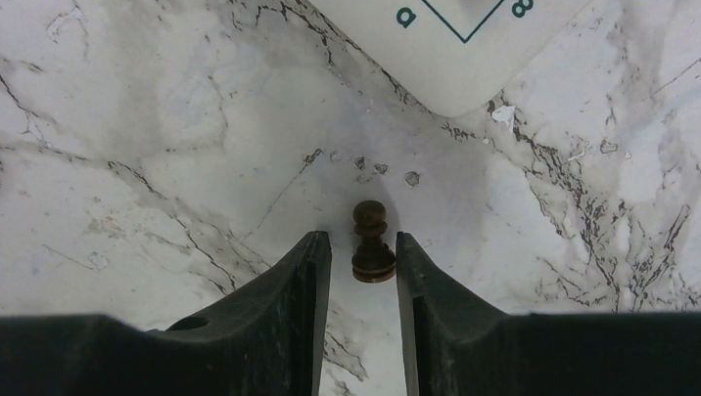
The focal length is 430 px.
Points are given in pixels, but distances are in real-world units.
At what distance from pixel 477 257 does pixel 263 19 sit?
4.54 inches

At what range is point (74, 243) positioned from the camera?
150mm

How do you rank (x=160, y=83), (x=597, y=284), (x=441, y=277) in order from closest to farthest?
(x=441, y=277), (x=160, y=83), (x=597, y=284)

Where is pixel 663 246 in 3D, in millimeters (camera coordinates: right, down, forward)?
(133, 21, 172)

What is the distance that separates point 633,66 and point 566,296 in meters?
0.099

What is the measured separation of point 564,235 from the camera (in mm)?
165

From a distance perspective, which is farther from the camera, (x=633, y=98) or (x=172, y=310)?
(x=172, y=310)

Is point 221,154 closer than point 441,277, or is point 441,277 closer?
point 441,277

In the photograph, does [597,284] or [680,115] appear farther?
[597,284]

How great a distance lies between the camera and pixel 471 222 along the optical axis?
0.158 metres

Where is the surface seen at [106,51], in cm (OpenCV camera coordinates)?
(-6.8, -4.1, 12.1)

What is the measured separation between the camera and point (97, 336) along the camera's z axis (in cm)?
3.5

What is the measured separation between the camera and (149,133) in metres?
0.133

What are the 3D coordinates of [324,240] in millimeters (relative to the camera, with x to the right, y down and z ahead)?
(-8, 13, 133)

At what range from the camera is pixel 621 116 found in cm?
14.2

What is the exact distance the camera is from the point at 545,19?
12.4 cm

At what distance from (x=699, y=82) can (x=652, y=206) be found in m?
0.050

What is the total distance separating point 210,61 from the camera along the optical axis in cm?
12.4

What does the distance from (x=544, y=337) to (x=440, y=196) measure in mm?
121

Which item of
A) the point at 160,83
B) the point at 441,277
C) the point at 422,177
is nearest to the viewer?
the point at 441,277

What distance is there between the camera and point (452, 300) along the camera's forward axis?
8.4 cm

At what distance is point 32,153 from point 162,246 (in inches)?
1.87

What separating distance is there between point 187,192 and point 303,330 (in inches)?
2.84
